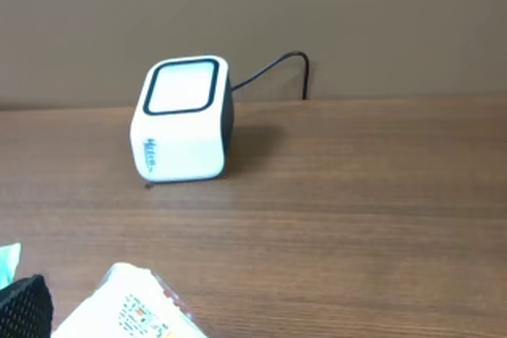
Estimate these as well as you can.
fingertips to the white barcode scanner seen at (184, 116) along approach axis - 37.3 cm
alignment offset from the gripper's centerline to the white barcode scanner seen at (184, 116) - left 11.1 cm, then down 13.3 cm
